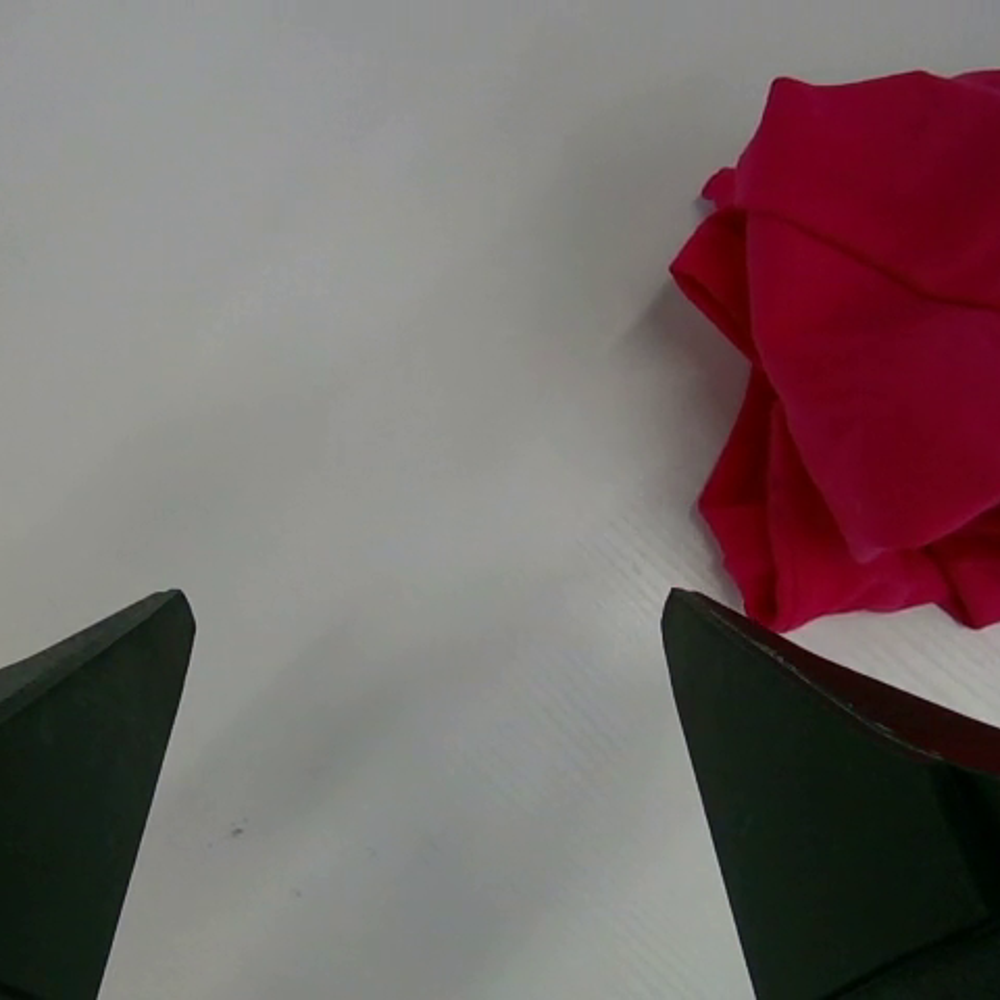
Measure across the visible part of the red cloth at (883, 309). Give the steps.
Real span ~ 16.9 cm
Endpoints: (883, 80), (883, 609)
Span in the image = 609 - 80 = 529 px
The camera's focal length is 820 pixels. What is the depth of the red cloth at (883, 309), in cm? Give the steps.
Distance = focal length * real span / span in the image = 820 * 16.9 / 529 = 26.2 cm
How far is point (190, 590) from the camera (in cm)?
33.9
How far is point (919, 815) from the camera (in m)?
0.07
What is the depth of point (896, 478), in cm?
22.0
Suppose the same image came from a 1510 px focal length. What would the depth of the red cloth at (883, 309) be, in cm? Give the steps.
Distance = focal length * real span / span in the image = 1510 * 16.9 / 529 = 48.2 cm
